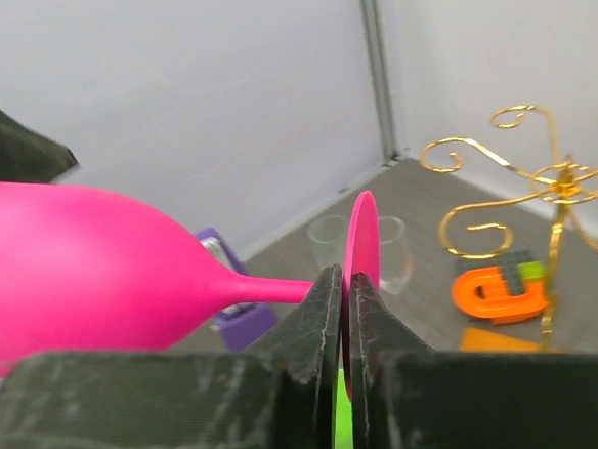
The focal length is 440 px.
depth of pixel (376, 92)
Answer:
About 0.981 meters from the camera.
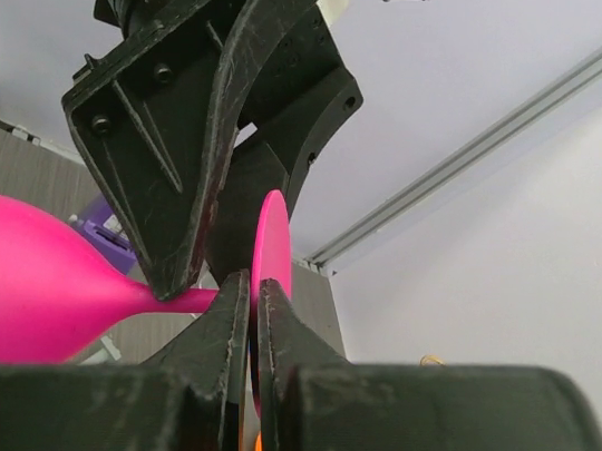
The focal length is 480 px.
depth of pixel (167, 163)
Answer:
About 0.166 meters from the camera.
